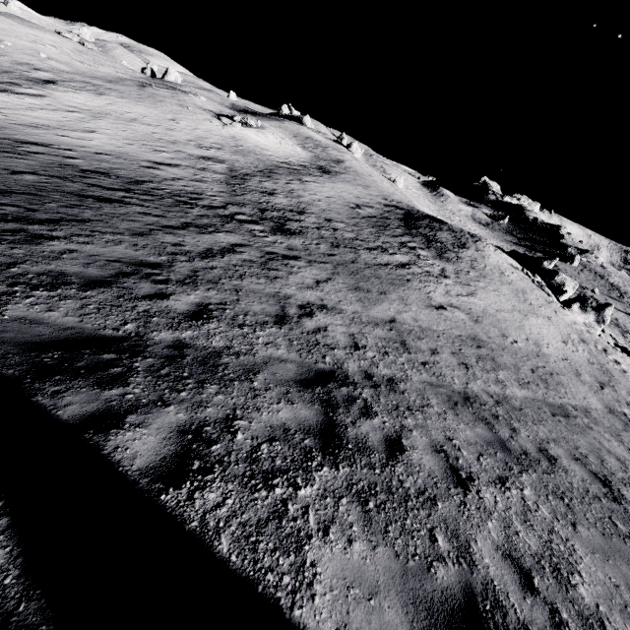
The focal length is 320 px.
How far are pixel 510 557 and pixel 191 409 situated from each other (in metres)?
4.39

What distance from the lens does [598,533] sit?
4.95 metres

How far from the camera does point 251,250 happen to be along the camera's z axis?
12969 mm

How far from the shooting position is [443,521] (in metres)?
4.00

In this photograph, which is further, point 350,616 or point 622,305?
point 622,305

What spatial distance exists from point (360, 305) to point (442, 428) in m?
6.13

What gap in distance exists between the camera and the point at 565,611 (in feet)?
11.3

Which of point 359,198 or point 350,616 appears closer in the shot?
point 350,616

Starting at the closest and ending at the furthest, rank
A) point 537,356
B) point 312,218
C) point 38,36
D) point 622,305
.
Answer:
point 537,356 → point 312,218 → point 38,36 → point 622,305

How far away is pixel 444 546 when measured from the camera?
3641 millimetres

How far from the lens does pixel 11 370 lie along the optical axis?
12.5 feet

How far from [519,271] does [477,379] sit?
22.6 m

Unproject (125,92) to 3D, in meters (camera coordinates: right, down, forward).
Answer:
(-19.23, -22.63, 31.97)

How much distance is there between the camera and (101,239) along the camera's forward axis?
8922 mm

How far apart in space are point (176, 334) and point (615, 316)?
7907cm

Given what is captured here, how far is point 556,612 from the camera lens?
3383 mm

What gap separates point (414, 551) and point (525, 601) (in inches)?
48.8

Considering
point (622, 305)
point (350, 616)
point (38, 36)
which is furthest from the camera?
point (622, 305)

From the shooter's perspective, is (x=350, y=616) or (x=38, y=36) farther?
(x=38, y=36)

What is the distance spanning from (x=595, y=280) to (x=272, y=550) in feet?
332

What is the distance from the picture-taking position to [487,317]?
634 inches

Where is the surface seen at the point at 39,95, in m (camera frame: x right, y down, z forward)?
(-20.79, -16.55, 23.80)

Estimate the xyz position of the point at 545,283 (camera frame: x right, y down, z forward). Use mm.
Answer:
(21309, -2953, 29078)
